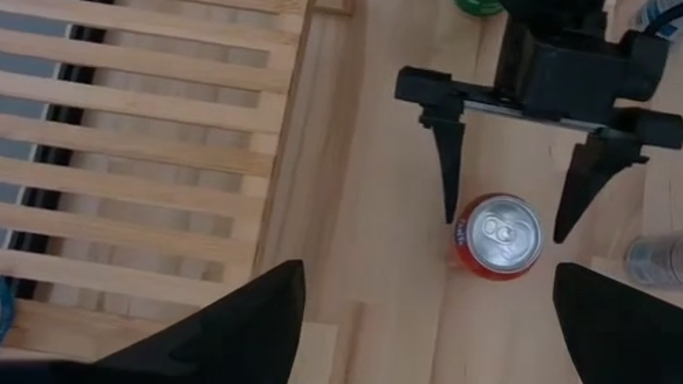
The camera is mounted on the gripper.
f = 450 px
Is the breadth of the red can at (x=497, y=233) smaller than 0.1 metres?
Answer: yes
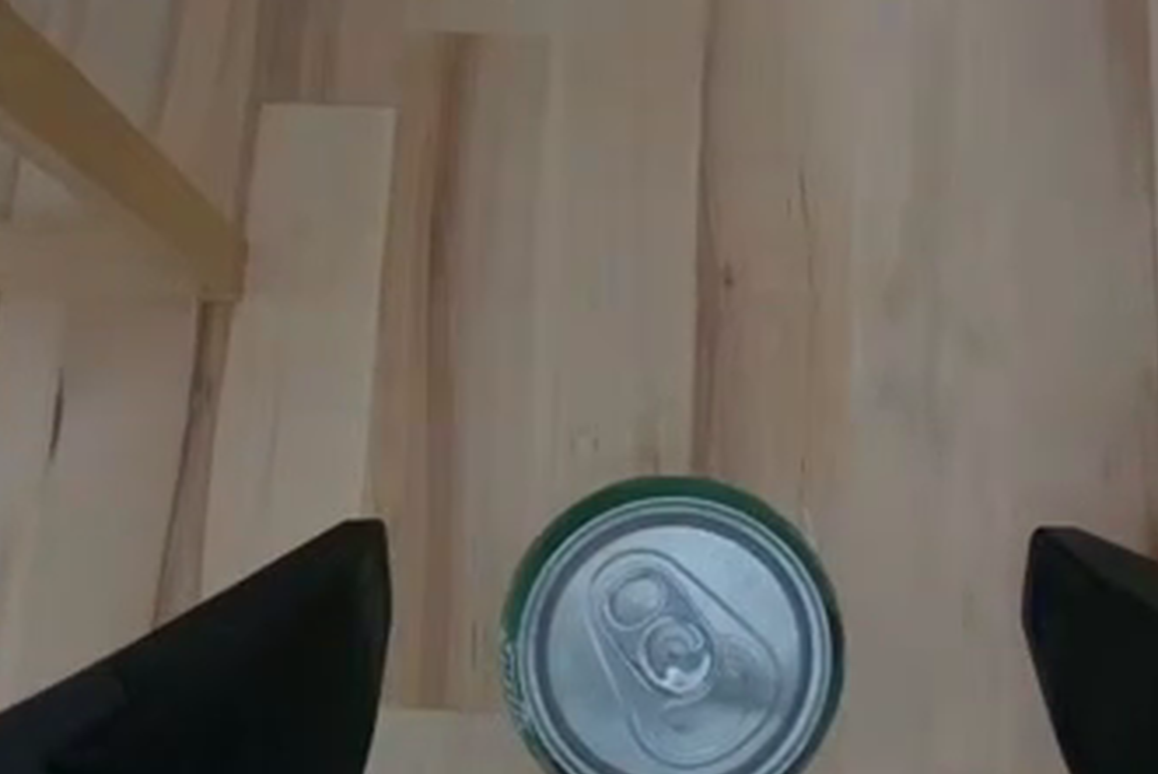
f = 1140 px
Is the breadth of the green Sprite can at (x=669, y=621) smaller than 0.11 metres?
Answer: yes
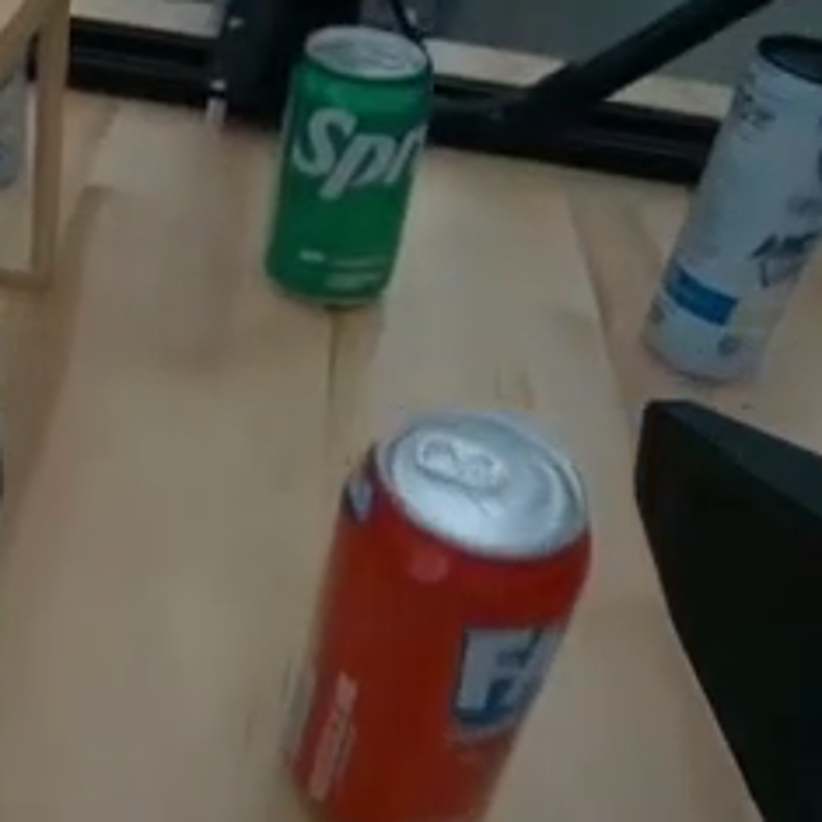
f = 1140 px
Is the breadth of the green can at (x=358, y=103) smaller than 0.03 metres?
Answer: no
